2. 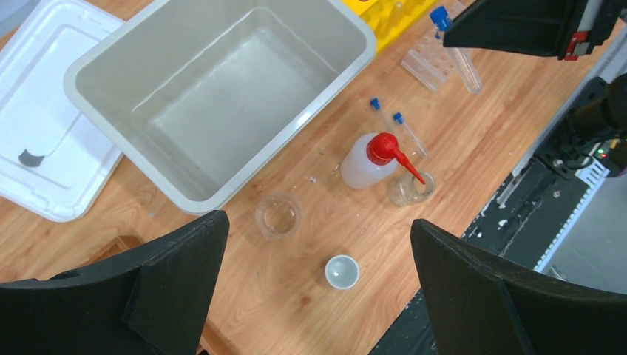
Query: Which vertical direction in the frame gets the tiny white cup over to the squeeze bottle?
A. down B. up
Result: B
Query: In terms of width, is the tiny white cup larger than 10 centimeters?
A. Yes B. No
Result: B
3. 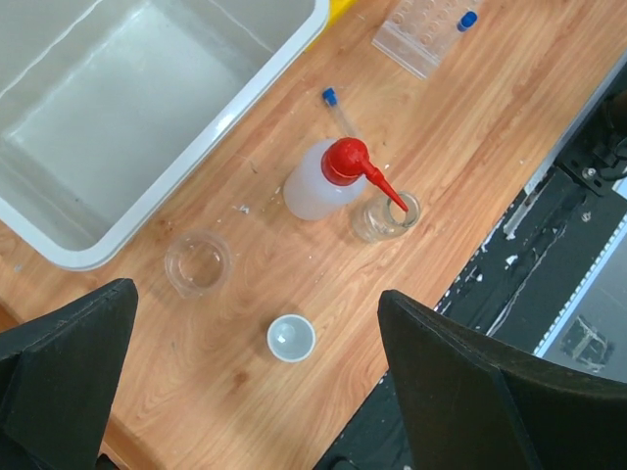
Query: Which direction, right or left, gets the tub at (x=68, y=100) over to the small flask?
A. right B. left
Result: A
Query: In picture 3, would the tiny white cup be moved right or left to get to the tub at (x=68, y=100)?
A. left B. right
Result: A
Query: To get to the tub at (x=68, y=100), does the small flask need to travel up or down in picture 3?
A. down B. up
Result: B
